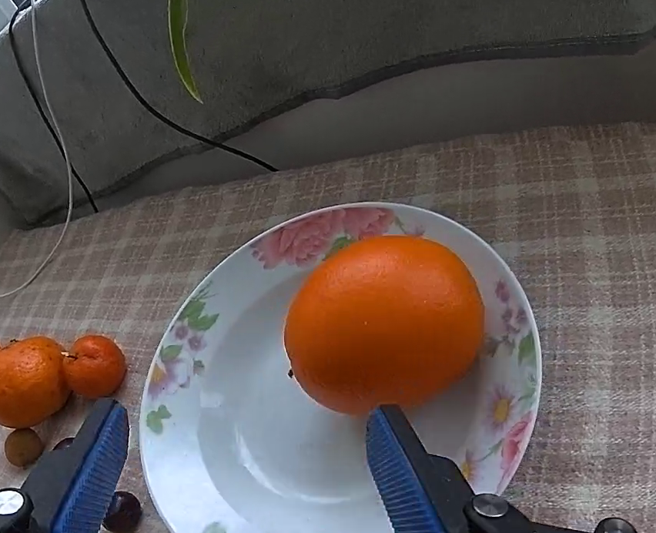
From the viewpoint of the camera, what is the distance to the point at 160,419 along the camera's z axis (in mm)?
209

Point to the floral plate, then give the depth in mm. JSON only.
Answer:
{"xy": [194, 501], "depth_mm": 182}

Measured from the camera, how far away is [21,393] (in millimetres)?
245

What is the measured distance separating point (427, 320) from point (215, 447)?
11.8 cm

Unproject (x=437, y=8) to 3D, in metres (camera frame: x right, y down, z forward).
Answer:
(0.069, -0.148, 0.243)

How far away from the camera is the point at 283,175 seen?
0.334 meters

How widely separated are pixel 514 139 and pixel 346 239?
0.128 metres

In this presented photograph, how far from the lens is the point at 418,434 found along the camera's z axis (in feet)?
0.597

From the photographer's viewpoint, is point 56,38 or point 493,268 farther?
point 56,38

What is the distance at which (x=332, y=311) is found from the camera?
165 millimetres

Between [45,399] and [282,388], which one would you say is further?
[45,399]

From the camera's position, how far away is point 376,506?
0.548 ft

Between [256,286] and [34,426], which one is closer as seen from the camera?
[256,286]

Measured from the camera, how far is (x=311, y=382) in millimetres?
173

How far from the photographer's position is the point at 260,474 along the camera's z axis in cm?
19.7

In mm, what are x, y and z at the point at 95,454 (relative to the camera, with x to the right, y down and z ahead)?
(-47, 39, 84)

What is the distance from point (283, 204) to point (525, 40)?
7.34 inches

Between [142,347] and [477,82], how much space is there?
0.275 meters
